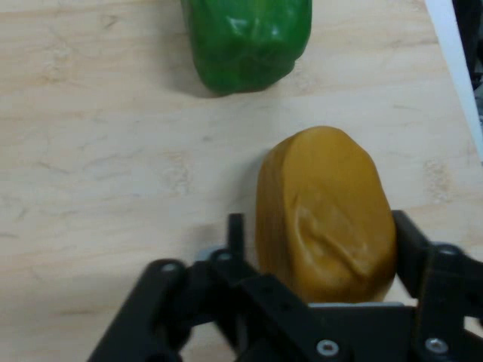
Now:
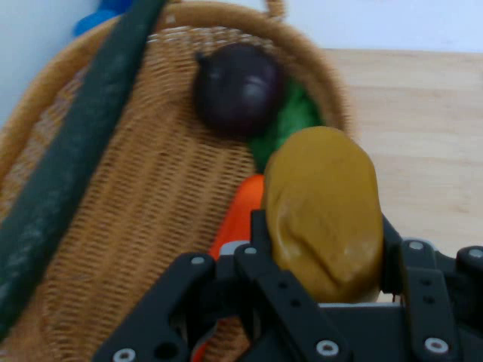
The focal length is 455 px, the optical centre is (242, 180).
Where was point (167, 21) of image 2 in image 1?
out of view
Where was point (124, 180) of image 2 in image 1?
out of view
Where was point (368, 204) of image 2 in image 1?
moved
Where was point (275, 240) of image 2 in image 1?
moved
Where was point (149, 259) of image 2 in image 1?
out of view
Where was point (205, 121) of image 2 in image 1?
out of view
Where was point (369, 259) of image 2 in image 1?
moved
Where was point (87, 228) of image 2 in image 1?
out of view
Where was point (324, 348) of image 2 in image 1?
on the gripper
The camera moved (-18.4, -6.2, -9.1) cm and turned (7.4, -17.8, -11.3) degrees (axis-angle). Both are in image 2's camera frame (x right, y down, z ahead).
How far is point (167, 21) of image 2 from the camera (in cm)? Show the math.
In image 1: out of view, so can't triangulate
Depth by eye ≈ 42.9 cm
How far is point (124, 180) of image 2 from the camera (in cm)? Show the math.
In image 1: out of view, so can't triangulate
Depth by eye ≈ 41.7 cm
